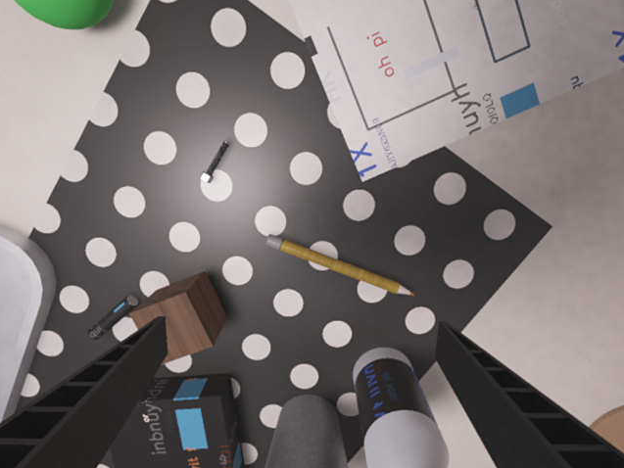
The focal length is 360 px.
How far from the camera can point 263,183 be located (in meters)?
0.256

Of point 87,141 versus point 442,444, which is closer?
point 442,444

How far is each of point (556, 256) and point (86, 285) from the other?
35.6cm

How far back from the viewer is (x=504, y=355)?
0.939ft

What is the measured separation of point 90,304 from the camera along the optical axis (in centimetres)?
27.9

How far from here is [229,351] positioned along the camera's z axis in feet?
0.942

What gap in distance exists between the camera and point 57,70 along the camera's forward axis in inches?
9.51

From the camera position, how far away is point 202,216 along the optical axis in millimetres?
262

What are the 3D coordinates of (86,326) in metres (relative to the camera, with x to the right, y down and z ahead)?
(-0.178, 0.073, 0.284)

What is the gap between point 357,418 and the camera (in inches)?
11.81

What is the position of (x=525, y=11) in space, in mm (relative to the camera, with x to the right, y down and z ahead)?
(136, -142, 228)

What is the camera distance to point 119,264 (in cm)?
27.2

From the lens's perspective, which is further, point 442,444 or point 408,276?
point 408,276

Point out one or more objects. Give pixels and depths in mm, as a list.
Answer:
- block (184, 315): 235 mm
- box (181, 426): 270 mm
- bottle (396, 414): 214 mm
- bolt (215, 163): 248 mm
- pen (336, 264): 261 mm
- battery (113, 317): 270 mm

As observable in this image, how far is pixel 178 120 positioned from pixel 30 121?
0.341 ft

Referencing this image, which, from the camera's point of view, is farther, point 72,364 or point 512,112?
point 72,364

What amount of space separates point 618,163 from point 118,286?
0.374 m

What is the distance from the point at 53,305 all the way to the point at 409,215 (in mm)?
282
